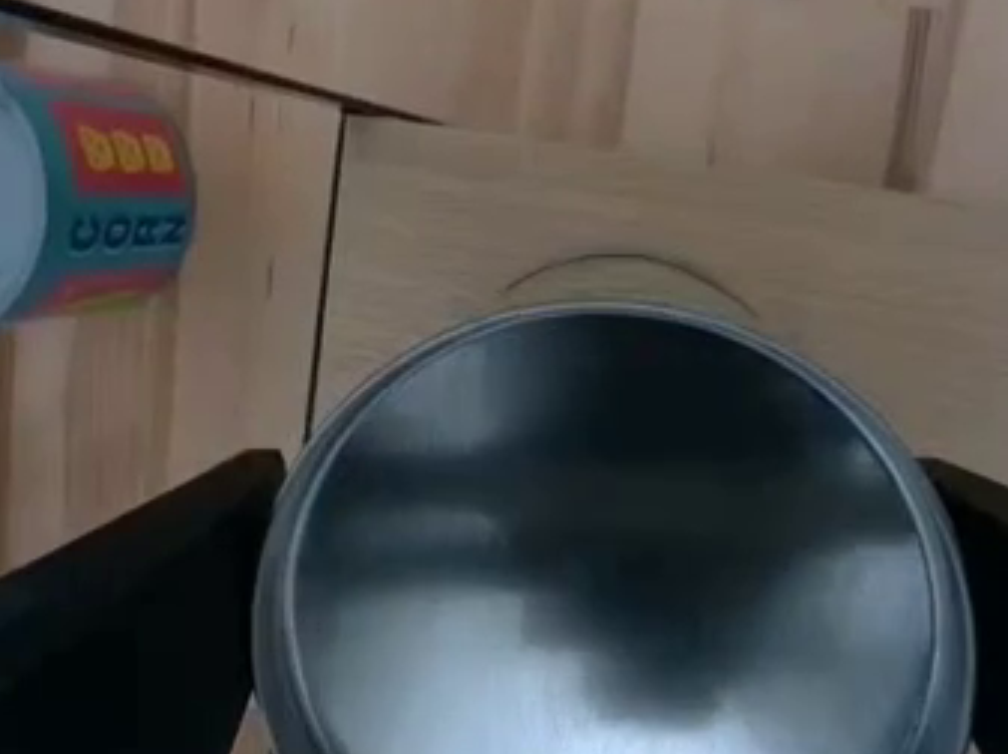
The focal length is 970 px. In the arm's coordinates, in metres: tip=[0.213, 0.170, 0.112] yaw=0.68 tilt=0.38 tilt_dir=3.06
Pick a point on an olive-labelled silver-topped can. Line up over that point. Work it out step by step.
Olive-labelled silver-topped can: at (617, 617)
Where the gripper would land: (616, 507)
Gap right in the picture: about 0.005 m
Gap up in the picture: about -0.005 m
Picture right, in the arm's axes = (cos(yaw), sin(yaw)) = (cos(0.68), sin(0.68)) = (0.778, 0.629)
Picture up, in the arm's axes = (-sin(yaw), cos(yaw)) = (-0.629, 0.778)
Move = gap right * picture right + gap up * picture up = 0.005 * (0.778, 0.629) + (-0.005) * (-0.629, 0.778) = (0.007, -0.001) m
Goal = tip + move = (0.213, 0.170) + (0.007, -0.001) = (0.220, 0.169) m
Distance to move = sqrt(0.007^2 + (-0.001)^2) = 0.007 m
Lined up already (within 0.02 m)? 0.007 < 0.02, so yes
